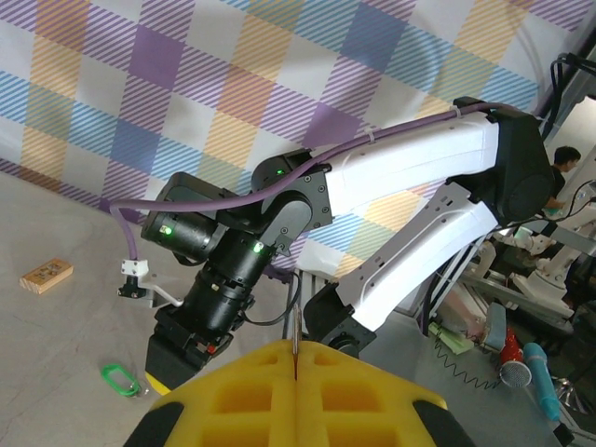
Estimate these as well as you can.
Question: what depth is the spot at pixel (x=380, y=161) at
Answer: Approximately 339 mm.

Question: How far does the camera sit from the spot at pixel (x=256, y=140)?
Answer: I'd estimate 713 mm.

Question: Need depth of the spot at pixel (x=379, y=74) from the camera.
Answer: Roughly 656 mm from the viewpoint.

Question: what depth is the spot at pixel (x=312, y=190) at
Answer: The spot at pixel (x=312, y=190) sits about 329 mm away.

